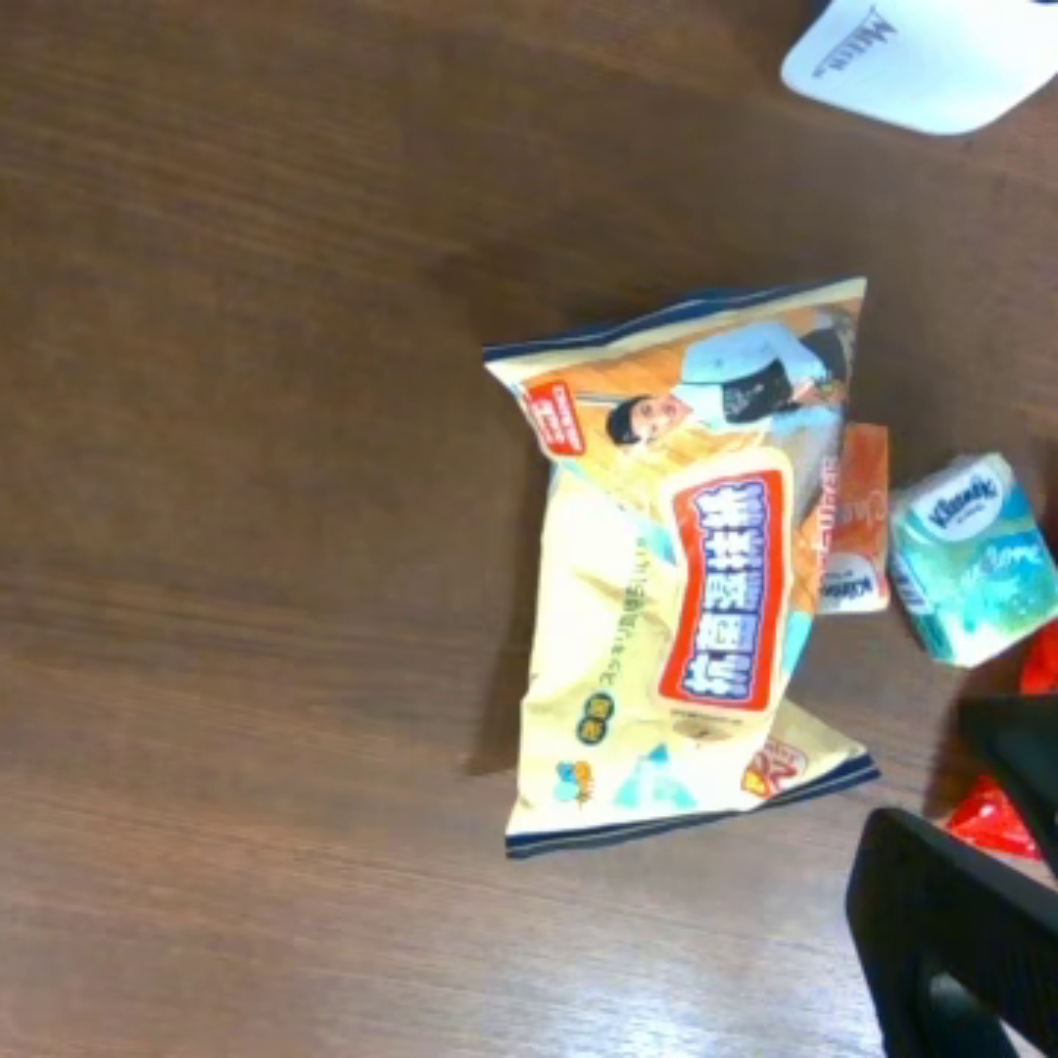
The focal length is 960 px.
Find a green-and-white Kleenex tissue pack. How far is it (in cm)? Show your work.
Position in the image: (971, 562)
Edge pixels: (929, 478), (1011, 644)
Span in the image = sqrt((1011 - 929)^2 + (644 - 478)^2) = 185 px
Real span ≈ 7.8 cm
Distance = focal length * real span / span in the image = 960 * 7.8 / 185 = 40.5 cm
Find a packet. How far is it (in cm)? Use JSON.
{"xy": [633, 774], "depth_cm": 34.1}
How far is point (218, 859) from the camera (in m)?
0.387
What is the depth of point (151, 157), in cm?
37.1
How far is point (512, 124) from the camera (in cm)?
38.3
